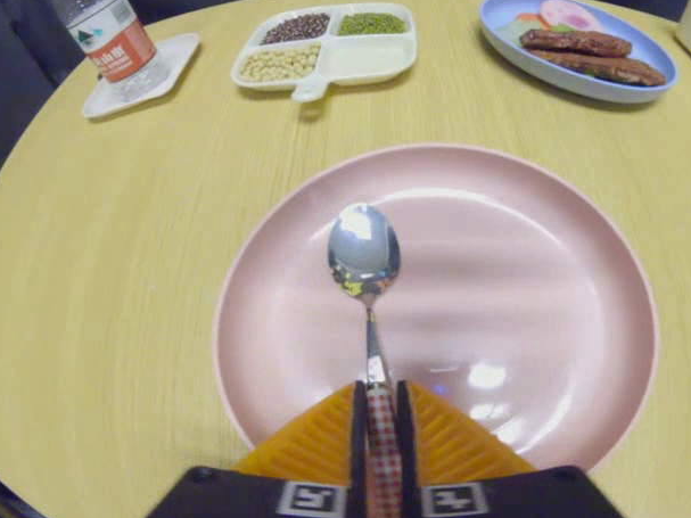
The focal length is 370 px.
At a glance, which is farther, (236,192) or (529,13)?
(529,13)

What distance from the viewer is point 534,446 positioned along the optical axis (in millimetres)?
129

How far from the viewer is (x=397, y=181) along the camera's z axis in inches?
7.57

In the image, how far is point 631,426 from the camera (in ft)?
0.350

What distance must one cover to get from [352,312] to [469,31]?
1.066 feet

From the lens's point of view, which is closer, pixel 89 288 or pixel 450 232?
pixel 450 232

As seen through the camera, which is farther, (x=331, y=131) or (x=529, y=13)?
(x=529, y=13)

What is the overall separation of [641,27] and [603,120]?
0.319m

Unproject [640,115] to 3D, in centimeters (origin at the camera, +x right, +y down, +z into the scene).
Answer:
(24.7, -13.5, 21.0)

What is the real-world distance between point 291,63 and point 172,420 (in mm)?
304

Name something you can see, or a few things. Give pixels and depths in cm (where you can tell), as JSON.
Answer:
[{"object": "water bottle", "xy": [103, 29]}, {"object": "pink plate", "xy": [558, 268], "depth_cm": 16.5}, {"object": "spoon", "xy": [364, 259], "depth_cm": 16.8}]

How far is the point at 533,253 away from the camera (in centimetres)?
17.1

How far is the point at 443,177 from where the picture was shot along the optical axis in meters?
0.189

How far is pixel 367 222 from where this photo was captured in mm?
171

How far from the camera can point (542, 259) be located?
0.169 m

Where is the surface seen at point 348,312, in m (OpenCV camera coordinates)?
(0.001, 0.029, 0.173)

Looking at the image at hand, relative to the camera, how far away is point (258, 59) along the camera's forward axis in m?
0.267

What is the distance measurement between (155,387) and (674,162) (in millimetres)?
401
